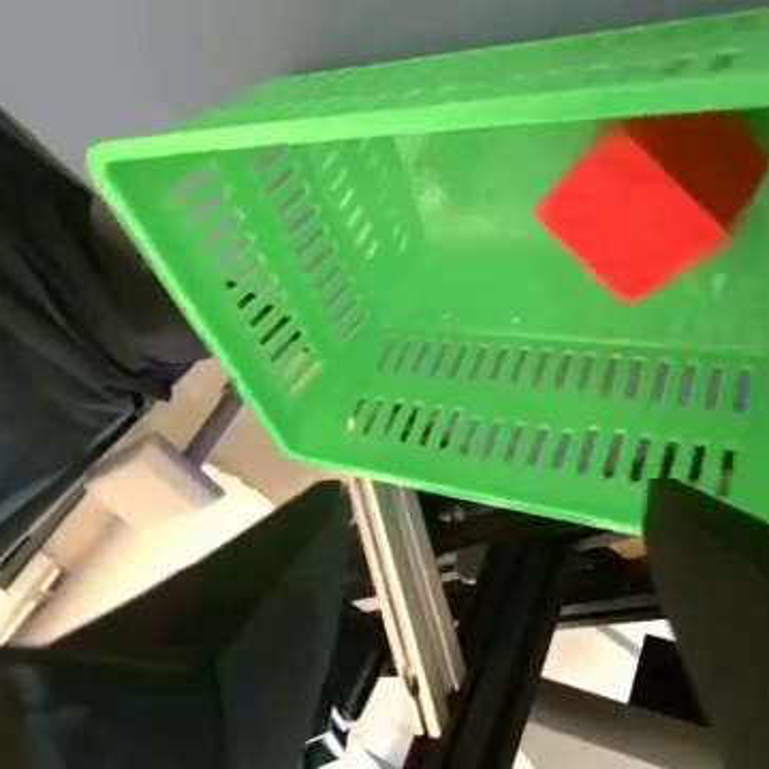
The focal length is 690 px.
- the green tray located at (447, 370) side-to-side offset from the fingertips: left: 0.005 m
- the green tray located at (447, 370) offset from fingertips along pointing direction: 0.106 m
